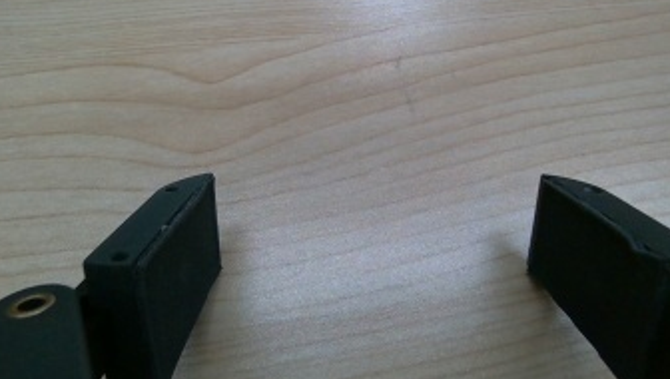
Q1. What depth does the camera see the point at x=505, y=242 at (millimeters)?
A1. 107 millimeters

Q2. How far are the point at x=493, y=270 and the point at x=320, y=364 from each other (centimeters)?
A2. 4.6 centimeters

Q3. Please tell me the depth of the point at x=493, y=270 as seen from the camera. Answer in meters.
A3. 0.104 meters

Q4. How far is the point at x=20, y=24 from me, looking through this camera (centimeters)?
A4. 14.2 centimeters

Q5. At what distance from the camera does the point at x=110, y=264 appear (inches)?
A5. 2.4 inches

